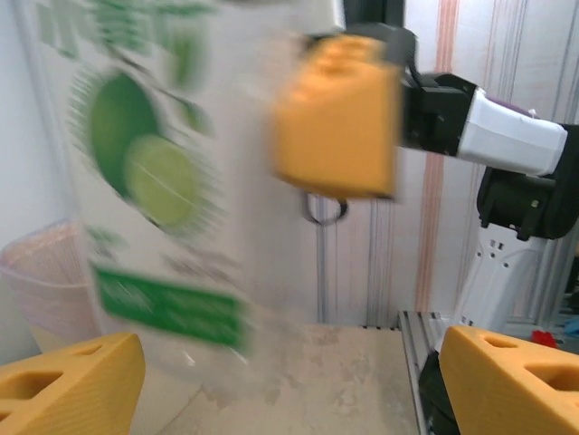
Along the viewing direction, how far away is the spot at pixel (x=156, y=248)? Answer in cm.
9.5 centimetres

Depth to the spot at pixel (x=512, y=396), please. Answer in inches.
2.6 inches

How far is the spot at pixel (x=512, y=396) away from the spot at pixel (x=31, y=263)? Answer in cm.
65.3 centimetres

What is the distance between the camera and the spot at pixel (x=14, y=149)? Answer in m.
0.723 metres

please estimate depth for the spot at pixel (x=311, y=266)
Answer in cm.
82.3 centimetres

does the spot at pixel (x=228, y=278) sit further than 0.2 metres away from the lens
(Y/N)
N

